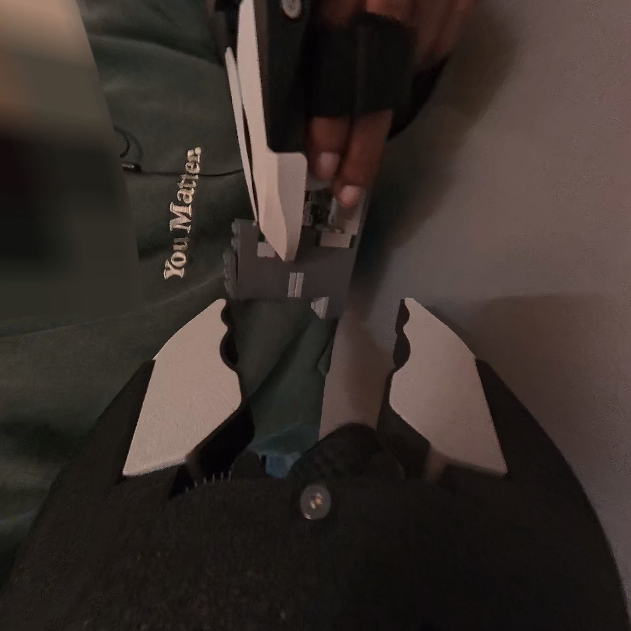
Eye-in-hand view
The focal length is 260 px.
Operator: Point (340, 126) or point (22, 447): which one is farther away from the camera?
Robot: point (22, 447)
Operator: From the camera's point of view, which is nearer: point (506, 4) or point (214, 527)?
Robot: point (214, 527)
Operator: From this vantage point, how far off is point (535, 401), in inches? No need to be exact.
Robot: 4
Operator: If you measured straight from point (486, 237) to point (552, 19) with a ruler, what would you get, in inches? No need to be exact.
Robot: 4
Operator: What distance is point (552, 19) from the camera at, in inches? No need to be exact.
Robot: 5
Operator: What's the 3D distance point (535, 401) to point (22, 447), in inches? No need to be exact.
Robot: 13
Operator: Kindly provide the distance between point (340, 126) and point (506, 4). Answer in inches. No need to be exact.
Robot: 6
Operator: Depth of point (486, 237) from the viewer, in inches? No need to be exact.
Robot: 6
